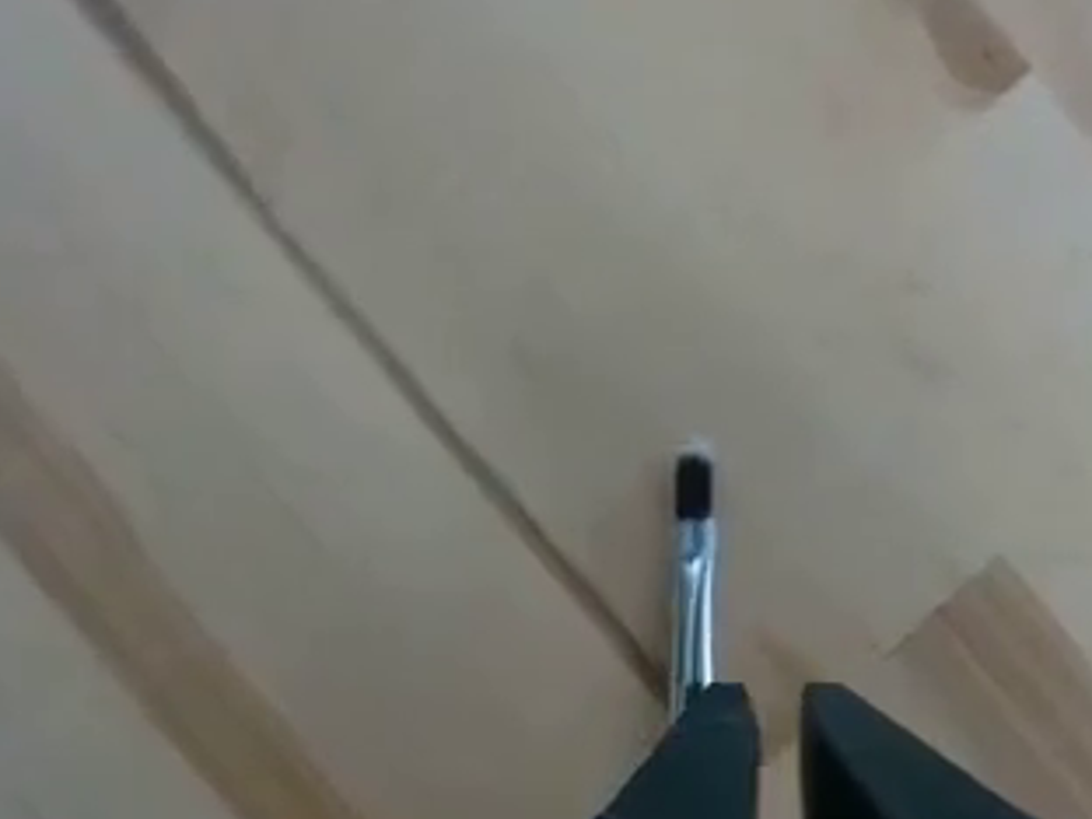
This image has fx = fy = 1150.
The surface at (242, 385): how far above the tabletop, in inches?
0.0

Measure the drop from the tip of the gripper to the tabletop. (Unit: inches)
0.9

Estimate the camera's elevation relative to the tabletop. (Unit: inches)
5.1

